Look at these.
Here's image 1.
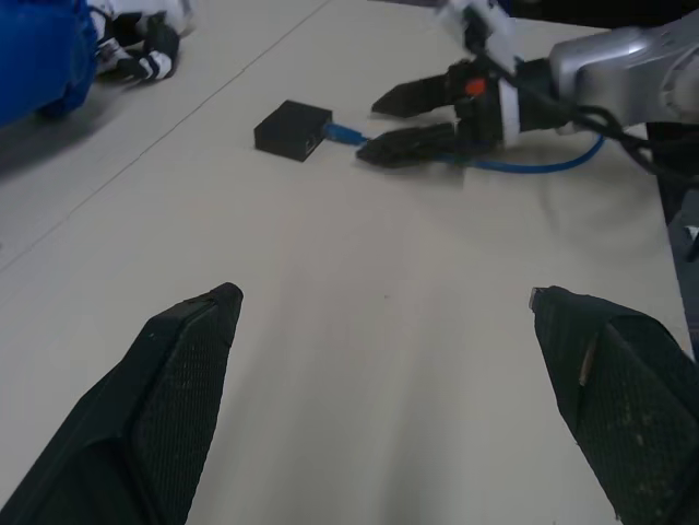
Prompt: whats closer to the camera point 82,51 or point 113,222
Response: Point 113,222.

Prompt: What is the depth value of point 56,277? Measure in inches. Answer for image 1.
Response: 10.0 in.

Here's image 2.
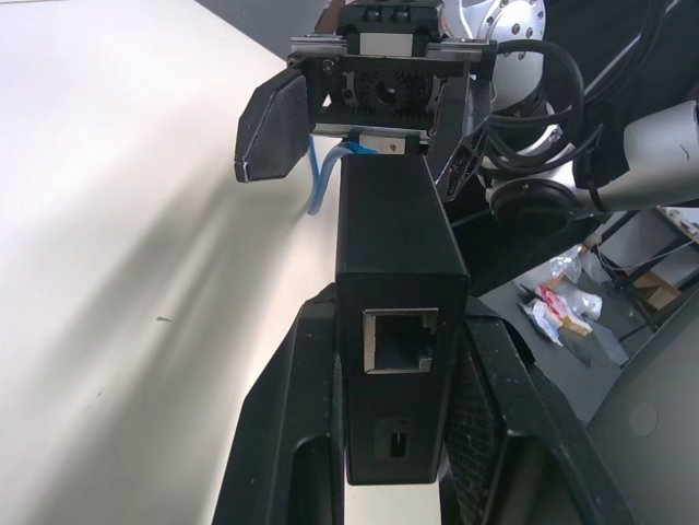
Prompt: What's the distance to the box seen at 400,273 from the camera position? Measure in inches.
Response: 2.7 in.

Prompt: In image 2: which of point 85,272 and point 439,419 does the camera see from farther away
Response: Point 85,272.

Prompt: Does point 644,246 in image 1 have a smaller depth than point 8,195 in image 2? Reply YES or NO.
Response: NO.

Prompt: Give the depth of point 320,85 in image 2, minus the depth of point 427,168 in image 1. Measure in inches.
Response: -6.0 in.

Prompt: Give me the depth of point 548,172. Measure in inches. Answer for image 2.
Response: 12.3 in.

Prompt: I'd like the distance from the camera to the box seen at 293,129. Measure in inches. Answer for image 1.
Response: 13.4 in.

